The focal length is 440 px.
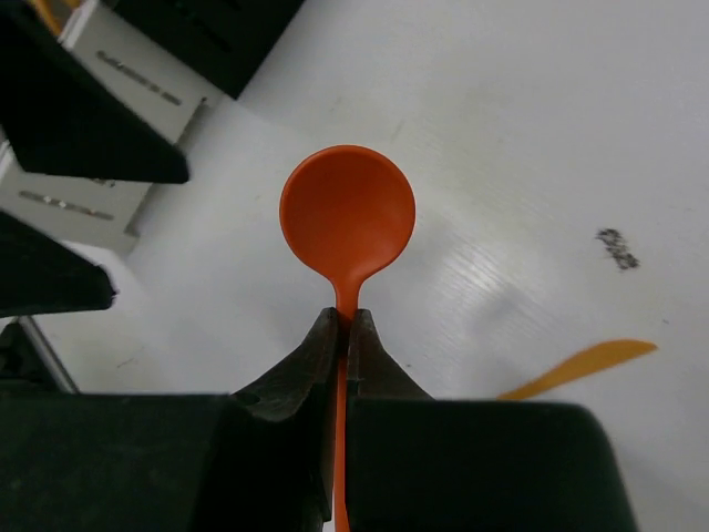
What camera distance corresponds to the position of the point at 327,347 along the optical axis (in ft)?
0.345

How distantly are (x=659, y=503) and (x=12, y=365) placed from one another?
59.2 centimetres

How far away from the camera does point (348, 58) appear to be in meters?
0.366

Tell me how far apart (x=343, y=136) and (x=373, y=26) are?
9.8 centimetres

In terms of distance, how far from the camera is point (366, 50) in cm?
36.0

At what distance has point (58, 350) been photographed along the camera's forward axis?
45.9 centimetres

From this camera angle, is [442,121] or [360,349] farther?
[442,121]

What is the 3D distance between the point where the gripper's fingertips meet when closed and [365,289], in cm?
17.6

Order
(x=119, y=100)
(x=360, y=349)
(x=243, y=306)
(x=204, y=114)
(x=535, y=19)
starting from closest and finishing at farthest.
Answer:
1. (x=360, y=349)
2. (x=119, y=100)
3. (x=535, y=19)
4. (x=243, y=306)
5. (x=204, y=114)

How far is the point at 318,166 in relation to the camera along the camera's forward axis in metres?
0.127

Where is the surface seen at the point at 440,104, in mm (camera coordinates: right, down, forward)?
(57, -118, 325)

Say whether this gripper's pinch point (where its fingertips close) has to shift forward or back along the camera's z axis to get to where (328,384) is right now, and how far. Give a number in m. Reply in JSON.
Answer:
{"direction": "back", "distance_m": 0.064}

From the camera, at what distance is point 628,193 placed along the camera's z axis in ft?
0.867

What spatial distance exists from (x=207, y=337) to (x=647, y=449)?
32.9 cm

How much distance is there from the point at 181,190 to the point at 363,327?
36.1 cm

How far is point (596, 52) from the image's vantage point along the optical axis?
0.285m

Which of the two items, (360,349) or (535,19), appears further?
(535,19)

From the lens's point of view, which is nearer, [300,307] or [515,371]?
[515,371]

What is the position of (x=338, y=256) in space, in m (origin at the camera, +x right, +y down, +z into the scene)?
(-0.008, -0.002, 0.140)

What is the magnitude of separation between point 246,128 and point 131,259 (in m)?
0.179

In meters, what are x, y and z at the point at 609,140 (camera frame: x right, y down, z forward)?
(0.156, -0.078, 0.273)

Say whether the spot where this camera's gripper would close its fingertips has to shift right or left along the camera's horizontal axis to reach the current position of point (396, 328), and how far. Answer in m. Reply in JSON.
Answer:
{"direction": "right", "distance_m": 0.028}

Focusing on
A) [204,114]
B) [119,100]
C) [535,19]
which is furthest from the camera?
[204,114]

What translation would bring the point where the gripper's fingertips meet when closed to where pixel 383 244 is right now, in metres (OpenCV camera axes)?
(0.012, -0.025, -0.012)

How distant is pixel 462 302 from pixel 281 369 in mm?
220

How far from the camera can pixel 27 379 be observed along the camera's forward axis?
45.3 cm

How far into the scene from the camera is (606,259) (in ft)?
0.864
